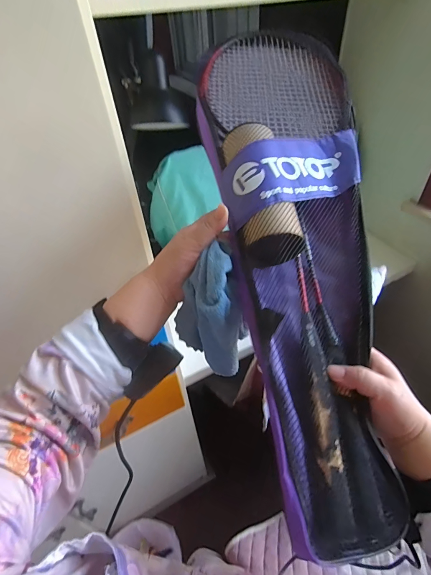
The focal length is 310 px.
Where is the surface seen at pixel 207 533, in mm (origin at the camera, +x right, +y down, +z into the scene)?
(-32, 976, 1209)

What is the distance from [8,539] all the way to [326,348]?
297 mm

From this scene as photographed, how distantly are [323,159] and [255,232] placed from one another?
0.15 metres

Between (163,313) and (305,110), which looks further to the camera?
(305,110)

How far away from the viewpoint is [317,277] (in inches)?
14.06

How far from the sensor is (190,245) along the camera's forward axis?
33.0cm

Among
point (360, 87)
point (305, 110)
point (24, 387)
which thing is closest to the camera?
point (24, 387)

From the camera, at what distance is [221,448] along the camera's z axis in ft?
4.33

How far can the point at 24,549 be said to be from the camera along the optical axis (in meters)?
0.24

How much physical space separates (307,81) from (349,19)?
71.4cm

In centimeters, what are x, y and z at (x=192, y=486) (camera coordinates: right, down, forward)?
(-9.1, 80.6, 124.5)

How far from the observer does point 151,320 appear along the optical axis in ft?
1.12

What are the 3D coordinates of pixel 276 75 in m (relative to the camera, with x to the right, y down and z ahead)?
(0.090, -0.313, 0.472)

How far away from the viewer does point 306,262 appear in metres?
0.36

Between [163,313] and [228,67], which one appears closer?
[163,313]

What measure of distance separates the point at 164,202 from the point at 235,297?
63.4 centimetres

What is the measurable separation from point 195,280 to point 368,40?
3.376ft

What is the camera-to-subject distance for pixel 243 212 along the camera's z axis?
1.069 feet

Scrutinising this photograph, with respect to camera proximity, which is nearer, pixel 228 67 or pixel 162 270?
pixel 162 270

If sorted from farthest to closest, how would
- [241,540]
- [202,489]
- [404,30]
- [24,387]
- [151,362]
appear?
[202,489] > [404,30] > [241,540] > [151,362] > [24,387]

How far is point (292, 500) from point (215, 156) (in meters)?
0.37

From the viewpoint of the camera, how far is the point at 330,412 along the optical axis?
281mm

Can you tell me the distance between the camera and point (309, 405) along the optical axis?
28.8 centimetres
